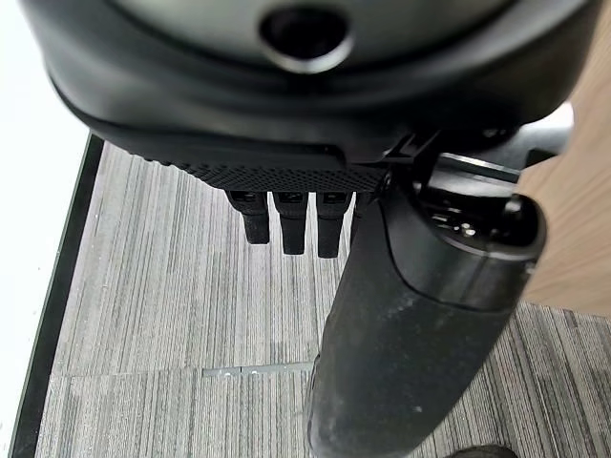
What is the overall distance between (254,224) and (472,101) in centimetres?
11.2

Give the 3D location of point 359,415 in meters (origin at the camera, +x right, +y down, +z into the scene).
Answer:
(0.011, 0.049, 0.081)

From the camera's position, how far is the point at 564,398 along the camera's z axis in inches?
19.03

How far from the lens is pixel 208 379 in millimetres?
569

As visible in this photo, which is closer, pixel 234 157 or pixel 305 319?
pixel 234 157

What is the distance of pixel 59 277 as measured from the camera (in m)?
0.663

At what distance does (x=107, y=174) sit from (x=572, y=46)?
97.6 centimetres

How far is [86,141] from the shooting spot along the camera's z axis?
2.582ft

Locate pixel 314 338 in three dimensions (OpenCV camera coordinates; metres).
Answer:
(-0.007, 0.194, 0.574)

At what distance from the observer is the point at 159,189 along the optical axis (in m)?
0.751

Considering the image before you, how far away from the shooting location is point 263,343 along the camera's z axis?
1.909ft

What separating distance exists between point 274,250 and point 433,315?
60.6 cm

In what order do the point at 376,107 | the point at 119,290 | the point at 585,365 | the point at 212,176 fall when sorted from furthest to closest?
the point at 119,290 → the point at 585,365 → the point at 212,176 → the point at 376,107

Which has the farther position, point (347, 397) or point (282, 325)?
point (282, 325)

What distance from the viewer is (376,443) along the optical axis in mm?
83

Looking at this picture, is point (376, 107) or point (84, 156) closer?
point (376, 107)

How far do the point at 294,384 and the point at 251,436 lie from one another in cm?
11.4

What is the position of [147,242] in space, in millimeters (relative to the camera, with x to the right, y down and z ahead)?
(-409, 6, 698)

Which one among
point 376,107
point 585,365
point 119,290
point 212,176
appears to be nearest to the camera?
point 376,107

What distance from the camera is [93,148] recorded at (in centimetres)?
79.8

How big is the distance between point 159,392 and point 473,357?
0.670 metres

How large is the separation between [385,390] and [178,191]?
785 millimetres

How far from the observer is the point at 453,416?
495 millimetres
